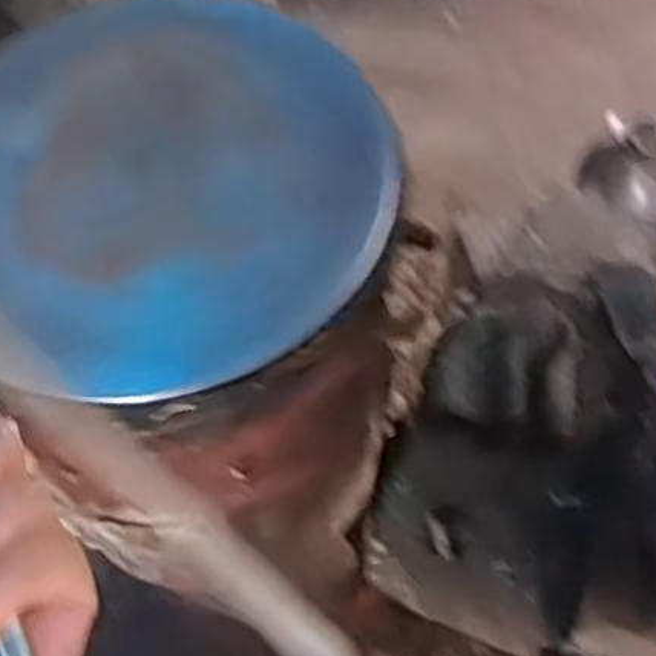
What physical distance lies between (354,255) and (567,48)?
140.6 centimetres

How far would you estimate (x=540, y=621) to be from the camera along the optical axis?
2.257 ft

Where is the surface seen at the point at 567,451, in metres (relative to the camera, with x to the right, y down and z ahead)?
(0.175, 0.089, 0.750)

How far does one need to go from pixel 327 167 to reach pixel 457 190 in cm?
108.5

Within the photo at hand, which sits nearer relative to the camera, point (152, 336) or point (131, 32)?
point (152, 336)

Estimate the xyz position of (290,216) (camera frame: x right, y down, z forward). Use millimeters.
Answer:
(-28, -82, 723)

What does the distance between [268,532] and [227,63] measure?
444 millimetres

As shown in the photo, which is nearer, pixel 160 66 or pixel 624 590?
pixel 624 590

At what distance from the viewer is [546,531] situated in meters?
0.73

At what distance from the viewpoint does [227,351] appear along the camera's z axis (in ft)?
2.25

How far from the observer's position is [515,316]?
775 mm

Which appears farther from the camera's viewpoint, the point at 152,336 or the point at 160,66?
the point at 160,66

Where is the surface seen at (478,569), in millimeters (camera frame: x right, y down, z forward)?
(105, 168, 717)

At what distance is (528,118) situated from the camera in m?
1.90

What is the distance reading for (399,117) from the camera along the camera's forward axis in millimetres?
1937

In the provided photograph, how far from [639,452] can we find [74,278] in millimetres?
411

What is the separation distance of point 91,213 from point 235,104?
0.14m

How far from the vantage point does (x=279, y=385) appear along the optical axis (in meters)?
0.69

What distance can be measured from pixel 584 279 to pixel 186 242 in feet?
1.07

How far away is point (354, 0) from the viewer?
205.7 cm

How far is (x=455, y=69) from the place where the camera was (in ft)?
6.46
